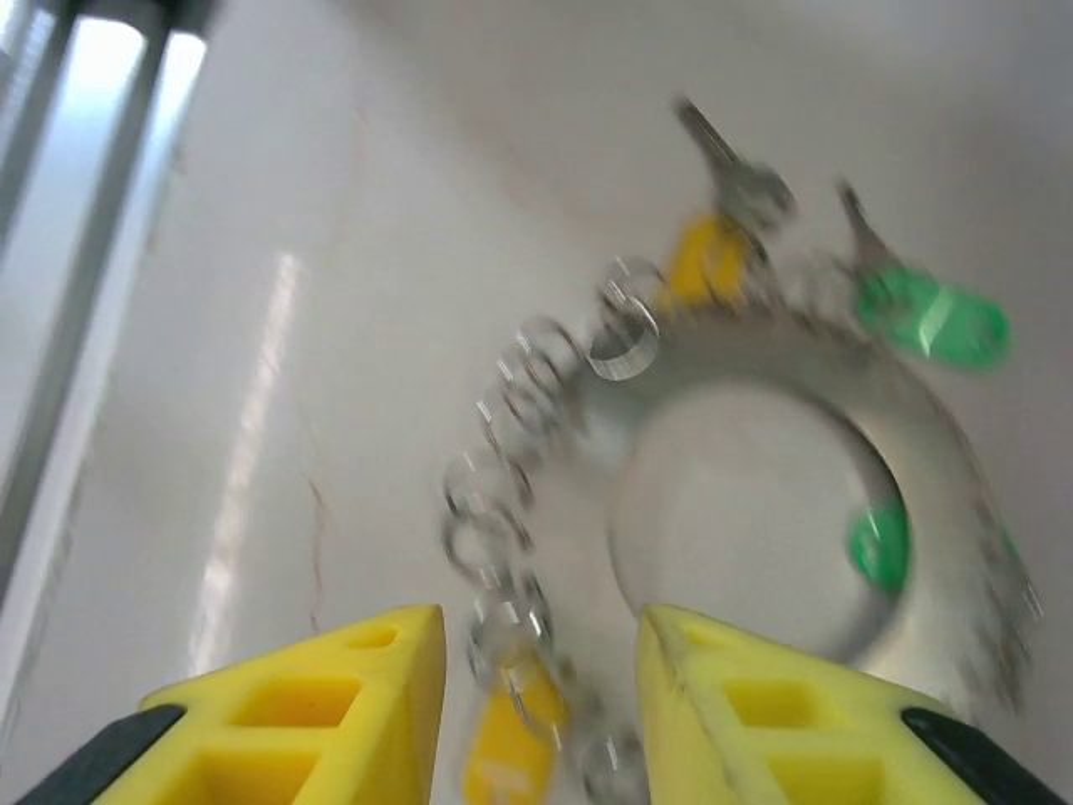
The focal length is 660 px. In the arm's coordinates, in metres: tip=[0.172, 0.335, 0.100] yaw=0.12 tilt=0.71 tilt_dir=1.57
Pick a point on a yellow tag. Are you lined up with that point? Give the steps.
Yellow tag: pixel (503, 747)
Spot straight below the gripper: (507, 600)
Gap right in the image ≈ 0.000 m
Gap up in the image ≈ -0.036 m
Image right, in the arm's axes = (cos(yaw), sin(yaw)) = (cos(0.12), sin(0.12)) = (0.993, 0.120)
Image up, in the arm's axes = (-sin(yaw), cos(yaw)) = (-0.120, 0.993)
Move = gap right × image right + gap up × image up = 0.000 × (0.993, 0.120) + (-0.036) × (-0.120, 0.993) = (0.004, -0.036) m
Target = tip + move = (0.172, 0.335) + (0.004, -0.036) = (0.176, 0.299) m
Length of the move = √(0.004² + (-0.036)²) = 0.036 m
Lined up (within 0.02 m)? 0.036 ≥ 0.02, so no
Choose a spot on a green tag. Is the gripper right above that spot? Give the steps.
Green tag: pixel (933, 317)
Spot straight below the gripper: (507, 600)
Gap right in the image ≈ 0.133 m
Gap up in the image ≈ 0.086 m
Image right, in the arm's axes = (cos(yaw), sin(yaw)) = (cos(0.12), sin(0.12)) = (0.993, 0.120)
Image up, in the arm's axes = (-sin(yaw), cos(yaw)) = (-0.120, 0.993)
Move = gap right × image right + gap up × image up = 0.133 × (0.993, 0.120) + 0.086 × (-0.120, 0.993) = (0.122, 0.101) m
Target = tip + move = (0.172, 0.335) + (0.122, 0.101) = (0.294, 0.436) m
Length of the move = √(0.122² + 0.101²) = 0.158 m
Lined up (within 0.02 m)? 0.158 ≥ 0.02, so no
